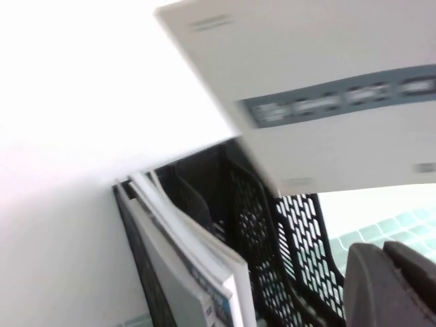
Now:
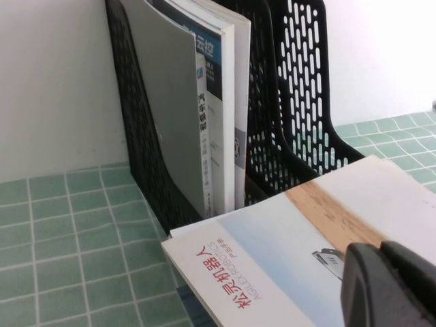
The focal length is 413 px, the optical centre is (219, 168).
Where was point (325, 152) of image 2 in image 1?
[334, 288]
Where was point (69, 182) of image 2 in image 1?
out of view
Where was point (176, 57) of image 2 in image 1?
[186, 292]
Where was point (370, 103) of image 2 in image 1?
[369, 208]
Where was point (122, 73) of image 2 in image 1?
[136, 252]
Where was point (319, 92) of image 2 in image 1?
[319, 235]
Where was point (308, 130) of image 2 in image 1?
[315, 265]
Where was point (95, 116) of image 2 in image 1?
[115, 283]
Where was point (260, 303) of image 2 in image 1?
out of view
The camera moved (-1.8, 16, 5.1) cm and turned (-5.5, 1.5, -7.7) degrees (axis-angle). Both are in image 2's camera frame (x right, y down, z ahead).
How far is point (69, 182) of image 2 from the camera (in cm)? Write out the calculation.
In image 1: out of view, so can't triangulate
Depth ≈ 58.7 cm
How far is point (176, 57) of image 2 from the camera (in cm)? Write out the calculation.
In image 1: (186, 292)
Lens distortion: small
Corrected for the turn = (186, 292) rotated by (5.5, -1.5, 7.7) degrees = (163, 244)
Disparity in y = 244 - 57 = 187 px
Pixels from centre = 244 - 168 = 76 px
Depth = (focal length × move down - pixels from centre × move ahead) / disparity = (413 × 16 - 76 × 5.1) / 187 = (6608 - 387.6) / 187 = 6220.4 / 187 = 33.3 cm
